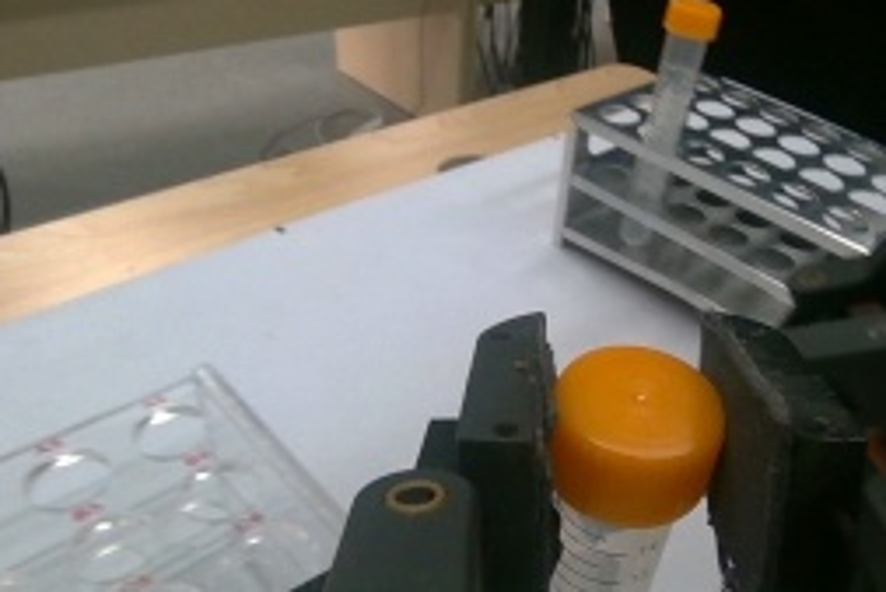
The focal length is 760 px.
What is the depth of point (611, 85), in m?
0.630
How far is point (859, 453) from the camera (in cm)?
7.4
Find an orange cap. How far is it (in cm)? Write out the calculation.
Position in the image: (635, 436)
Opposite edges: (626, 527), (647, 349)
Size in the image = sqrt((647 - 626)^2 + (527 - 349)^2) = 179 px
Physical size: about 2.2 cm
Distance from the camera = focal length * physical size / size in the image = 760 * 2.2 / 179 = 9.3 cm
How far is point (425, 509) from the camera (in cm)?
7.0
